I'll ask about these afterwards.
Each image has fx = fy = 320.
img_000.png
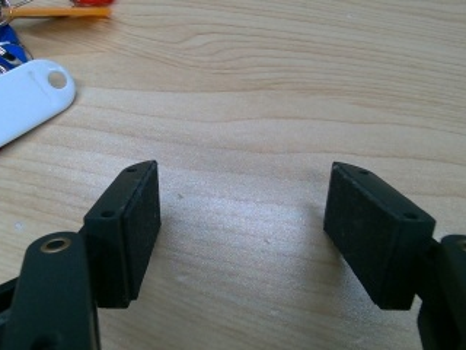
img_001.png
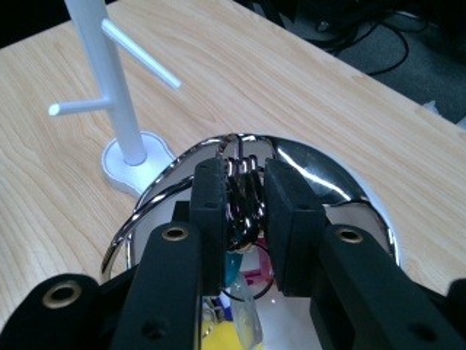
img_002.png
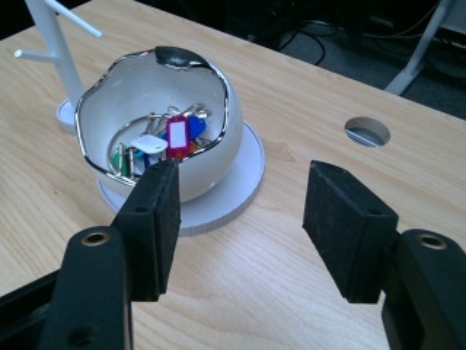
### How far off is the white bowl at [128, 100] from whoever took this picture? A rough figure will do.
Approx. 299 mm.

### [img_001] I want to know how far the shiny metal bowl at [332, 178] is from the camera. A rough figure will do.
Approx. 140 mm.

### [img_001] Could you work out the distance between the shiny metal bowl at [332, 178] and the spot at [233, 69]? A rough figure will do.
Approx. 258 mm.

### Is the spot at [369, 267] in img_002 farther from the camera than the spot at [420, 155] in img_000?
No.

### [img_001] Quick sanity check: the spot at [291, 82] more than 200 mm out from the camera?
Yes.

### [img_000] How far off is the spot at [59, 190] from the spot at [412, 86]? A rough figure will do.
Approx. 154 mm.

